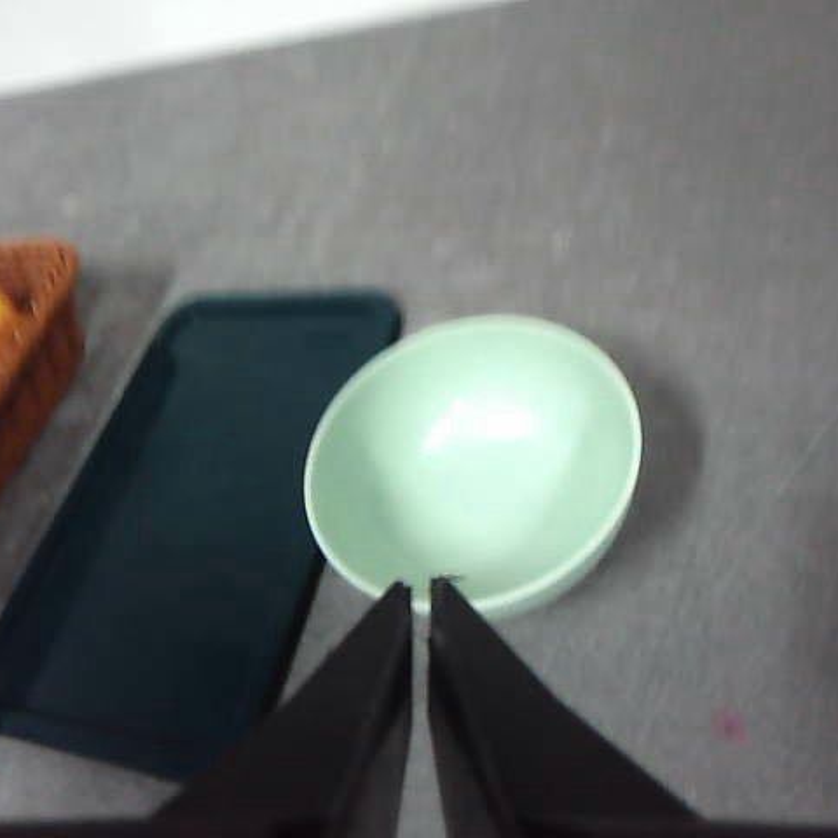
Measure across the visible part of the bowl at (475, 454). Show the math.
Physical span: about 13.8 cm
Edges: (307, 455), (636, 472)
Apparent span = sqrt((636 - 307)^2 + (472 - 455)^2) = 329 px
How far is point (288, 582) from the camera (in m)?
0.363
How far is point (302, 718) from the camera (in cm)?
8.3
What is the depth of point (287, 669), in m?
0.343
